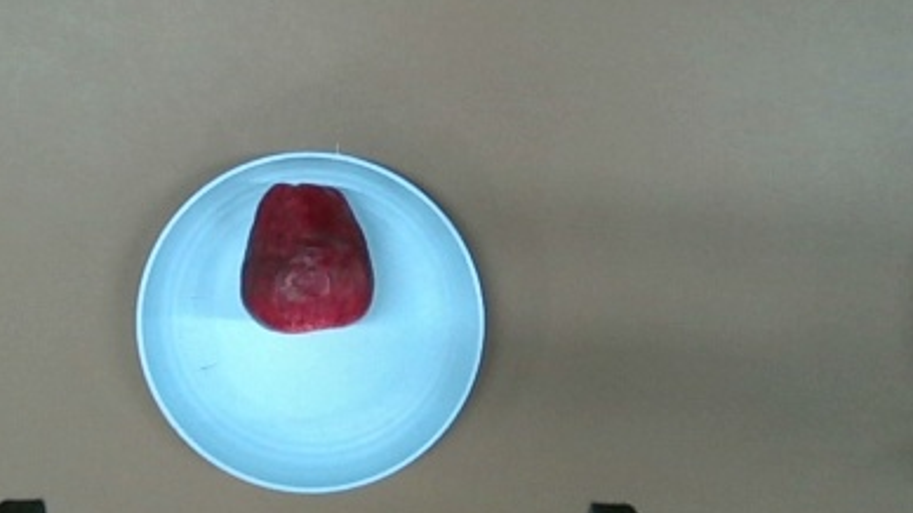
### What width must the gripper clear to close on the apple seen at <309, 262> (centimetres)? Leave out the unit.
6.5

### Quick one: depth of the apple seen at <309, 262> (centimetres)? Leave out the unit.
46.3

